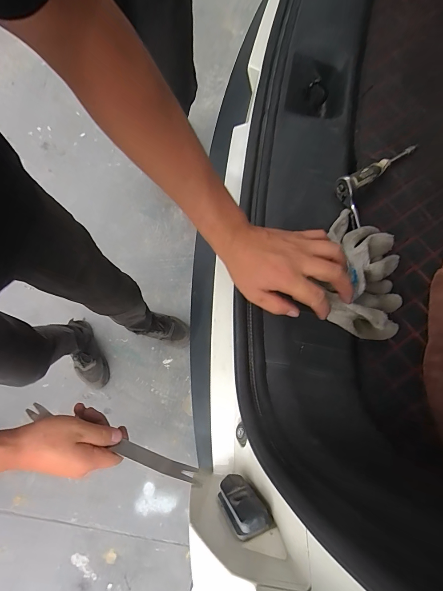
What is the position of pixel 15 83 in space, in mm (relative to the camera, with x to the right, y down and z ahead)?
(-952, -969, 1474)

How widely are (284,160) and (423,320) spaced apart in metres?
0.314

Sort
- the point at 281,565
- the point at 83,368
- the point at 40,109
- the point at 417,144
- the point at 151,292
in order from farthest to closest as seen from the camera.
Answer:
the point at 40,109 > the point at 151,292 > the point at 83,368 > the point at 417,144 > the point at 281,565

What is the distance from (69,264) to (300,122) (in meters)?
0.444

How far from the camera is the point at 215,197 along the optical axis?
0.328 m

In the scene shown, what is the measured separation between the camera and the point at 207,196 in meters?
0.321

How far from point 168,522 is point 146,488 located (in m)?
0.128

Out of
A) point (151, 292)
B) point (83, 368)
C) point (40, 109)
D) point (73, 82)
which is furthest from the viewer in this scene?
point (40, 109)

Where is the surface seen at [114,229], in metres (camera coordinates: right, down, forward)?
(-0.438, -0.263, 1.260)

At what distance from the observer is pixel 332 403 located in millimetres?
352

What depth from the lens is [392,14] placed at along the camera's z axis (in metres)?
0.621

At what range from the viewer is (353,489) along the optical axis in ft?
0.743

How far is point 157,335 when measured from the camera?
1.061 m

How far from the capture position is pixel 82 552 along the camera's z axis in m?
0.915

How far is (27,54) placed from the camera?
1402 mm

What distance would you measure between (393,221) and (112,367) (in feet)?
3.180

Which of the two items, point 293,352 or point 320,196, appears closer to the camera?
point 293,352

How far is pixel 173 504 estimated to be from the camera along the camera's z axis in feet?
3.127

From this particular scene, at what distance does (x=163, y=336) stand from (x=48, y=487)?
630 mm

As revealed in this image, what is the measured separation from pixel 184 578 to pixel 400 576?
1.081 meters

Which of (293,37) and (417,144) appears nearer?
(417,144)

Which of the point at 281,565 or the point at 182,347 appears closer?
the point at 281,565

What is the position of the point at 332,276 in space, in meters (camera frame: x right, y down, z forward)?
(0.114, -0.018, 0.314)
